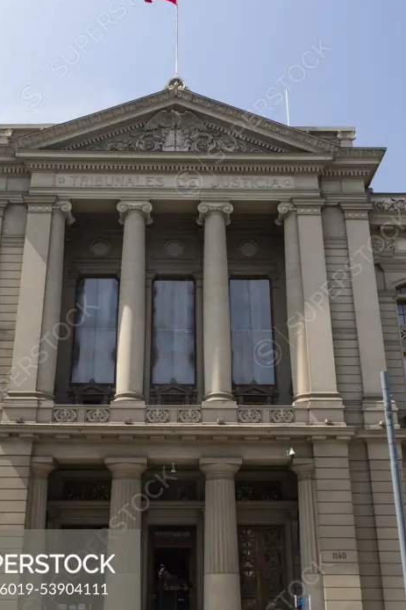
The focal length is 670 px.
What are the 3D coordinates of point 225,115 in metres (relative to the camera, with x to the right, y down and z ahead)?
(1.13, -9.42, 33.33)

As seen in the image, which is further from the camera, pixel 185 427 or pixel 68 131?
pixel 68 131

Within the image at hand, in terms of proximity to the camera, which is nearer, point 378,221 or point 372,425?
point 372,425

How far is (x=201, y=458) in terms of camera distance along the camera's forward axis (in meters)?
27.7

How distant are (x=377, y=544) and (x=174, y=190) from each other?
1782cm

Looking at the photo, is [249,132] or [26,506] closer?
[26,506]

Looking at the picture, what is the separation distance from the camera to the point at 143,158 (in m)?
32.3

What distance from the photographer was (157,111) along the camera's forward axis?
33346 mm

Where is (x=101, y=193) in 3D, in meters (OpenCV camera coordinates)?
(-4.89, -5.36, 32.18)

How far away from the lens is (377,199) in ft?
117

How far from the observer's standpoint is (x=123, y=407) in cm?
2815

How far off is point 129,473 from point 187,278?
1082cm

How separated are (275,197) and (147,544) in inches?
675

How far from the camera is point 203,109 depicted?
109 ft

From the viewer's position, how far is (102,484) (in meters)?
31.1

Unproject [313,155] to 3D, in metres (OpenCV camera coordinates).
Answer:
(5.37, -7.26, 32.79)

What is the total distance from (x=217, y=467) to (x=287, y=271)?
972cm

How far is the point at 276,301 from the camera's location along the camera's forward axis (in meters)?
33.9

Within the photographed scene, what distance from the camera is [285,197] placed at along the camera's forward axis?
32.5 m

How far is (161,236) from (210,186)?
4044 millimetres

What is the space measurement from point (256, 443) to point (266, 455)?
624 mm
